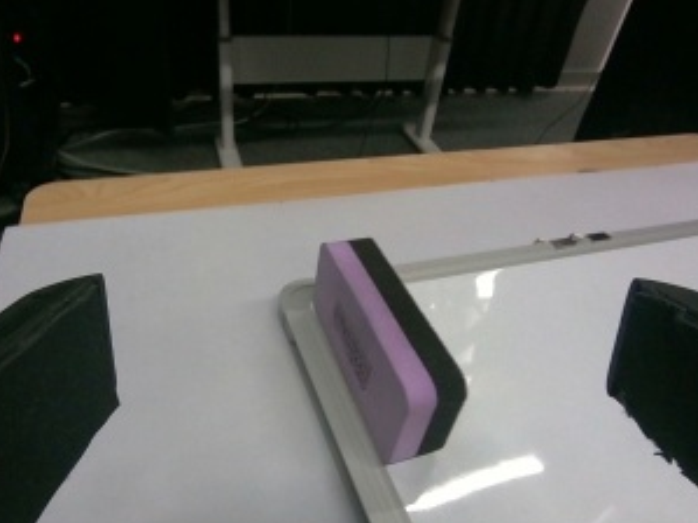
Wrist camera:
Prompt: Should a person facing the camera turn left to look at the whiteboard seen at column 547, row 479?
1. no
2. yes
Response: 2.

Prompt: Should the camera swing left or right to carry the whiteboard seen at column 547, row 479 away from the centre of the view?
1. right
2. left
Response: 2.

